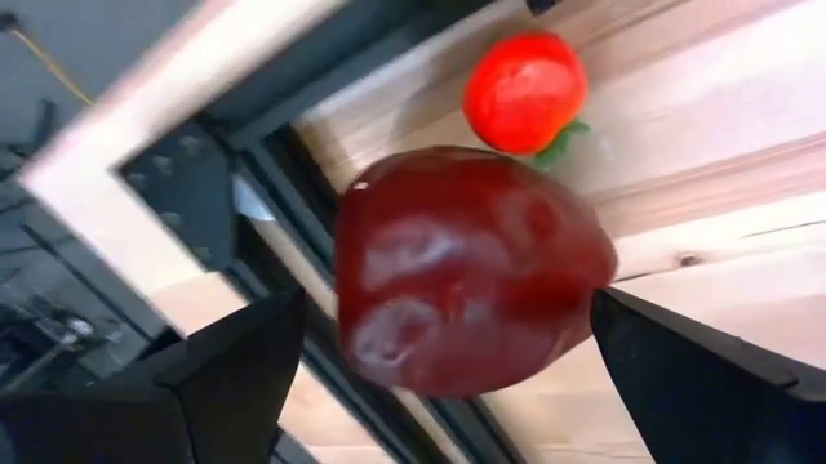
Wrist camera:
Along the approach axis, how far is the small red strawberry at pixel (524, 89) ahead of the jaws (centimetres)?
Estimated 2 cm.
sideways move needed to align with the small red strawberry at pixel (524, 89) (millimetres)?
Best guess: 18 mm right.
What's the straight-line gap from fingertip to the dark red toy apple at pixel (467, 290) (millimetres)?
Something like 10 mm.
